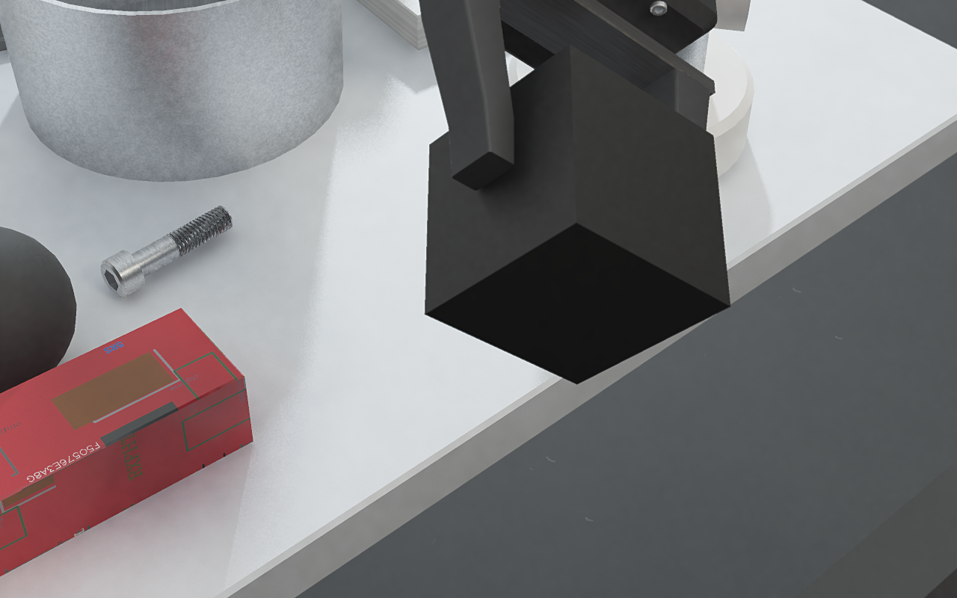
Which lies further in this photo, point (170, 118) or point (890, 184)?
point (890, 184)

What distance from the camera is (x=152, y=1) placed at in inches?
32.73

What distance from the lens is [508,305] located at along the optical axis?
1.298 ft

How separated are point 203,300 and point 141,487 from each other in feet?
0.374

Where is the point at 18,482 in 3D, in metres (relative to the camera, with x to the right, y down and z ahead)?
(-0.164, 0.065, 0.534)

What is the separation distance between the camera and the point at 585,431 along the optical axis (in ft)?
4.671

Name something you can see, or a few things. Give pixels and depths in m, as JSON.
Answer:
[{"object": "bolt", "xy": [161, 252], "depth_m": 0.664}]

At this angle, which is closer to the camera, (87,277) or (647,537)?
(87,277)

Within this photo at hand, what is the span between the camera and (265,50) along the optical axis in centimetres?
69.1

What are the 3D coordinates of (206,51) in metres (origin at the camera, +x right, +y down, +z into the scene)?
(-0.122, -0.111, 0.675)

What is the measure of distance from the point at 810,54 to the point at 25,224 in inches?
16.45

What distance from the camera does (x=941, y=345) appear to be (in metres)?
1.516

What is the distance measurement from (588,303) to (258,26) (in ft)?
1.106

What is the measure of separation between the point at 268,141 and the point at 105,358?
182mm

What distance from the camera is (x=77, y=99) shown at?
69.6 centimetres

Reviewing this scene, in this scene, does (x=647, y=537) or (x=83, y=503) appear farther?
(x=647, y=537)

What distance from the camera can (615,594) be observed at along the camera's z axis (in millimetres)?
1288

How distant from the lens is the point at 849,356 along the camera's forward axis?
1503mm
